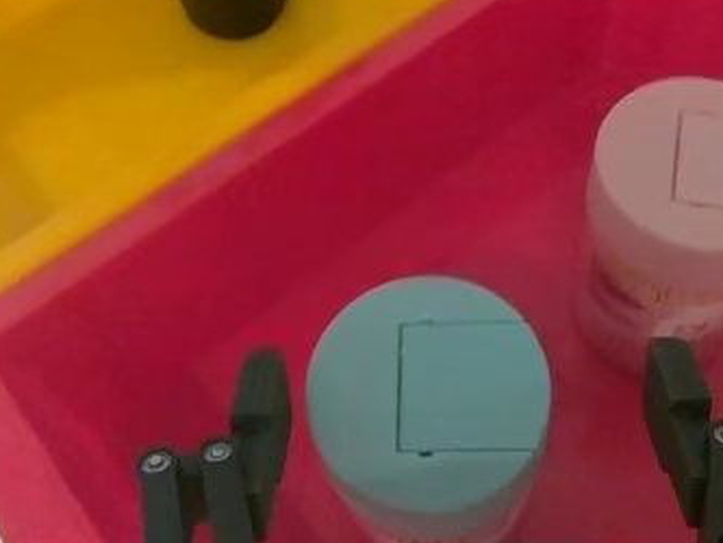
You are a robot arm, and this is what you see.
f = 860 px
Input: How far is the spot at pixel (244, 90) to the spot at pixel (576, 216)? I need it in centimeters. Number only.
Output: 13.4
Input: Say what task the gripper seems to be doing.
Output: Picking up or placing a lidded container
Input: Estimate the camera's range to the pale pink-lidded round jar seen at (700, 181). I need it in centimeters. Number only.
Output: 19.1
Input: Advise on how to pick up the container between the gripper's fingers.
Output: Close the fingers evenly on opposite sides of it and lift straight up, keeping clear of the neighbouring container.
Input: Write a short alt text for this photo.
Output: A gripper's open jaws hover around a teal-lidded container in a pink bin, with a pale pink-lidded one nearby and a yellow bin beside it.
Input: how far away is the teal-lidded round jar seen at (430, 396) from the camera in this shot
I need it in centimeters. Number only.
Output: 17.4
